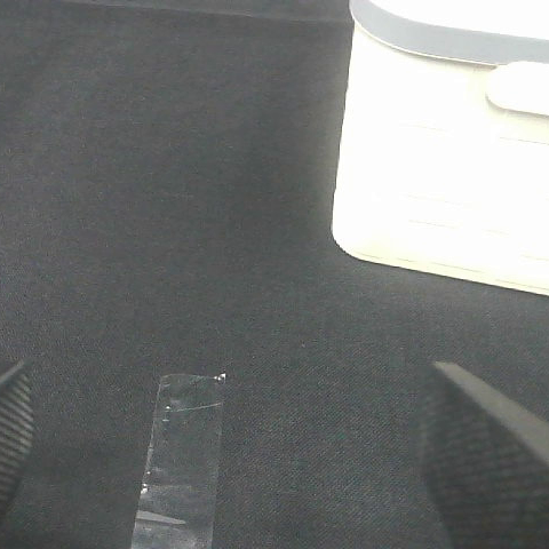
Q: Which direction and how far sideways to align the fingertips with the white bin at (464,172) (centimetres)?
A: right: 15.1
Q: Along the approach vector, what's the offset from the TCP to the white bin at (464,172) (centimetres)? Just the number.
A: 24.1
